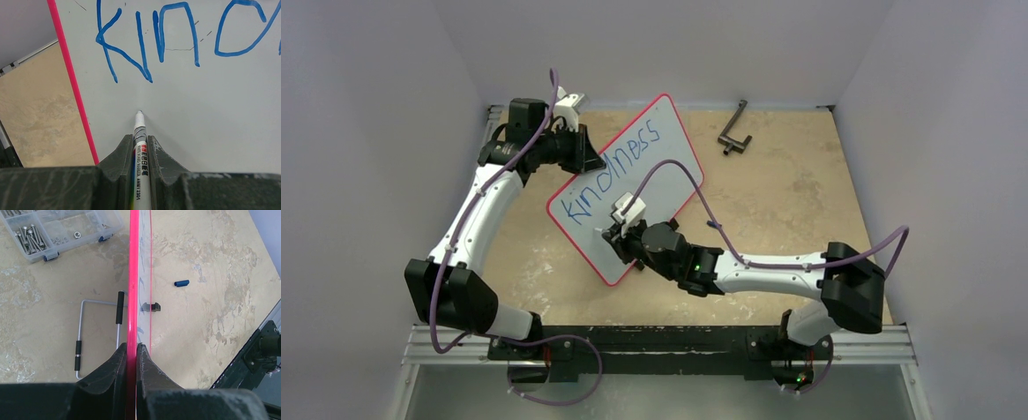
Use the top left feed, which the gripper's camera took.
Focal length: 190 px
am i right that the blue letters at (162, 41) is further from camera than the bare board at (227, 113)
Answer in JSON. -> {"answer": false}
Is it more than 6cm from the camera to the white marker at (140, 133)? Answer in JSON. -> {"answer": true}
